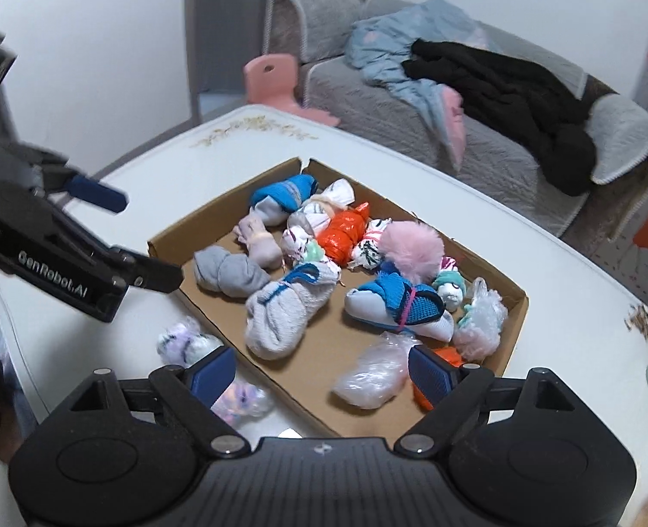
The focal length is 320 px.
Input: Estimate, in the real 3D scene, the distance from the point at x=142, y=229 to the point at x=207, y=46. (in mm) Use a full sentence.
Output: The actual distance between the point at x=142, y=229 and the point at x=207, y=46 is close to 1966 mm.
Input: How far off is the point at x=301, y=7 from the point at x=440, y=221? (in mm) Use a full sentence.
Output: The distance of the point at x=440, y=221 from the point at x=301, y=7 is about 1092 mm.
Input: Give me the depth of the point at x=142, y=229. (in mm) Use a full sentence.
Output: The point at x=142, y=229 lies at roughly 347 mm from the camera.
Input: Judging from the image, how far is the point at x=289, y=412 from the point at x=408, y=235? (in mm) Use a full sentence.
Output: The point at x=289, y=412 and the point at x=408, y=235 are 190 mm apart.
Input: Give me the range from the camera to the point at x=301, y=7. (in mm) Use a full sentence.
Output: From the lens, the point at x=301, y=7 is about 927 mm away.
Input: What's the additional depth of the point at x=440, y=221 compared with the point at x=289, y=412? (in mm) Answer in a sentence.
Output: The depth of the point at x=440, y=221 minus the depth of the point at x=289, y=412 comes out to 173 mm.
Input: If I'm looking through this camera, how far away is the point at x=444, y=328? (in mm) Use a full sentence.
Output: By my estimate, the point at x=444, y=328 is 257 mm from the camera.
